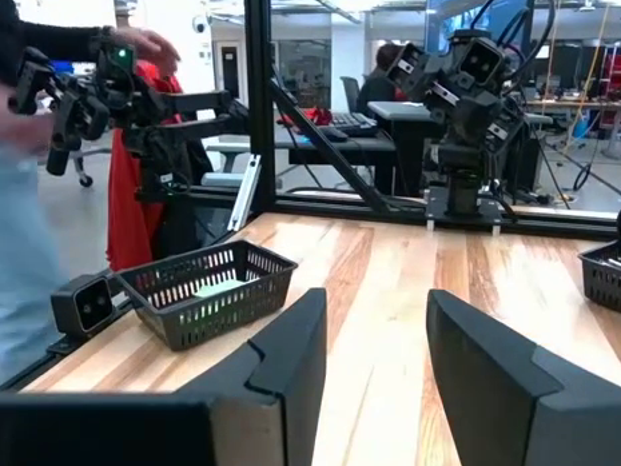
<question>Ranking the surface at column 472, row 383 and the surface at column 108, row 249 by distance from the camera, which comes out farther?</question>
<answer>The surface at column 108, row 249</answer>
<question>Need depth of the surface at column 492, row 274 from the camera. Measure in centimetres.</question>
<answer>55.6 centimeters</answer>
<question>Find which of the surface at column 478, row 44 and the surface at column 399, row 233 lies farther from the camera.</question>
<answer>The surface at column 399, row 233</answer>
